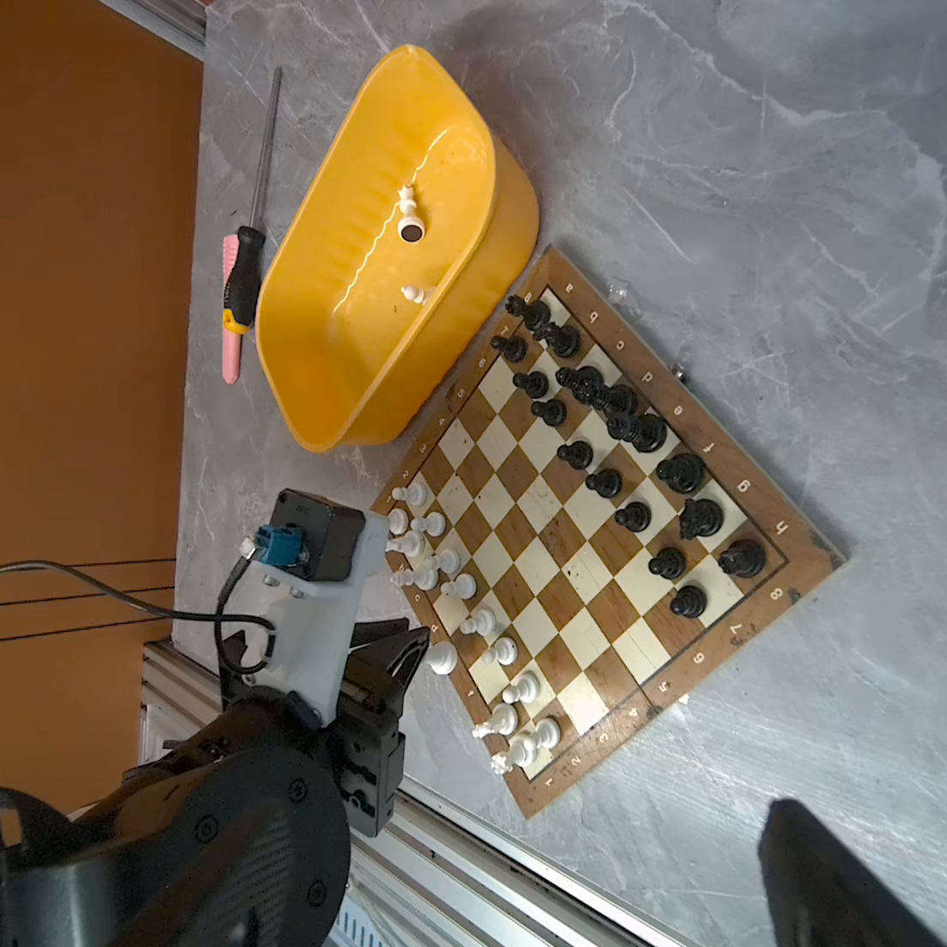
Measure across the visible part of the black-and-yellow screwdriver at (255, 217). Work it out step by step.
Actual size ≈ 22.2 cm
Edges: (234, 332), (278, 101)
Size in pixels = √((278 − 234)² + (332 − 101)²) = 235 px
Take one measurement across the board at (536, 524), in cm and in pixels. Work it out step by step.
Actual size ≈ 24.2 cm
Edges: (433, 409), (687, 691)
Size in pixels = √((687 − 433)² + (691 − 409)²) = 380 px
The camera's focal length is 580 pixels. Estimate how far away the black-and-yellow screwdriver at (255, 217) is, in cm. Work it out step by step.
Distance = focal length × actual size ÷ size in pixels = 580 × 22.2 ÷ 235 = 54.8 cm
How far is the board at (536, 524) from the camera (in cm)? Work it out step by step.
Distance = focal length × actual size ÷ size in pixels = 580 × 24.2 ÷ 380 = 36.9 cm
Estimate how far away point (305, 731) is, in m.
0.257
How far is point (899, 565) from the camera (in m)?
0.261
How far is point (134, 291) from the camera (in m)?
0.694
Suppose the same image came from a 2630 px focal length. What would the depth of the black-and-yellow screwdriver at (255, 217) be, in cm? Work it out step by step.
Distance = focal length × actual size ÷ size in pixels = 2630 × 22.2 ÷ 235 = 248.5 cm
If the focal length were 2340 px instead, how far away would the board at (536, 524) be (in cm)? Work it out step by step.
Distance = focal length × actual size ÷ size in pixels = 2340 × 24.2 ÷ 380 = 149.0 cm
